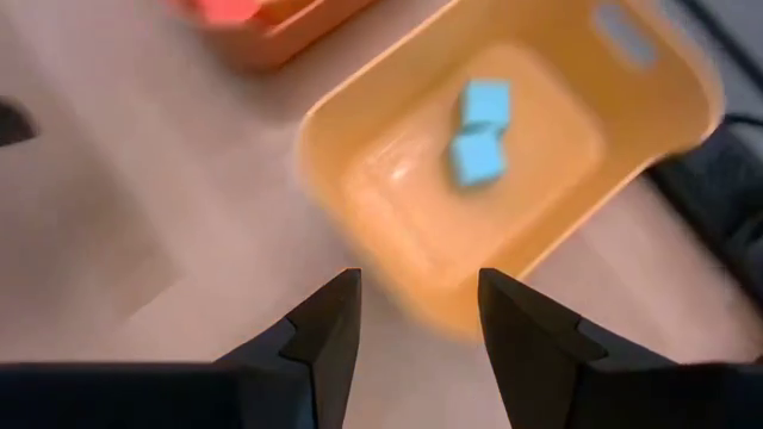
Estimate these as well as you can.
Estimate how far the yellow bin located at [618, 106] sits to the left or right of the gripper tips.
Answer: 14.2 centimetres right
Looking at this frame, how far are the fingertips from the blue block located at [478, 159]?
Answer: 15.0 centimetres
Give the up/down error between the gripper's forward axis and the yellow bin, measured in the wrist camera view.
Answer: 3.5 centimetres up
